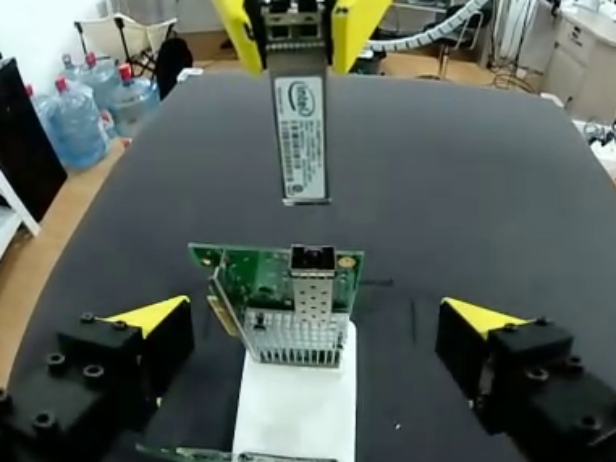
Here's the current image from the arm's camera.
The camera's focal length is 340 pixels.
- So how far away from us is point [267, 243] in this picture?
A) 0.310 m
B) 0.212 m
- A
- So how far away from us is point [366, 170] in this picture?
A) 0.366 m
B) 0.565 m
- A
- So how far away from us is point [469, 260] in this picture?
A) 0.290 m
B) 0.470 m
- A
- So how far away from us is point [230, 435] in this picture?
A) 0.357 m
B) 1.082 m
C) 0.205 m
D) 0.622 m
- C
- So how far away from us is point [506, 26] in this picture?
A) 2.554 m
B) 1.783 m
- B
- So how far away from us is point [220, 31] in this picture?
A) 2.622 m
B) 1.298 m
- A
